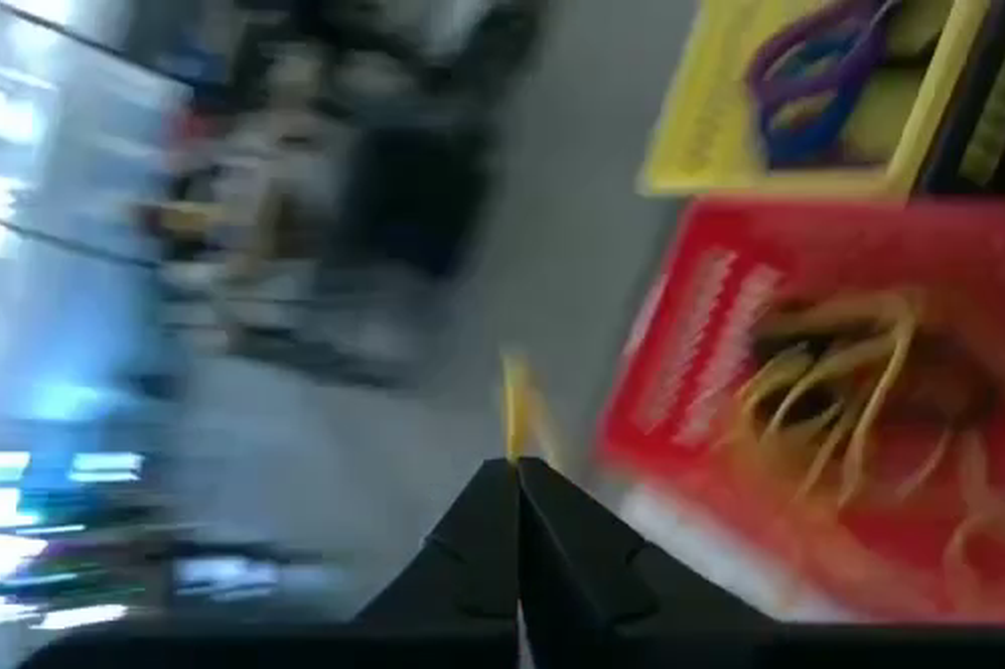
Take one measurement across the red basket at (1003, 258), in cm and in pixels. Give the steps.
Real size ~ 12.5 cm
Opposite edges: (845, 603), (853, 204)
Size in pixels = sqrt((853 - 845)**2 + (603 - 204)**2) = 399 px
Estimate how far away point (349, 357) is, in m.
2.230
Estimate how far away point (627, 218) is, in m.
1.528
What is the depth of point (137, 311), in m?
3.219
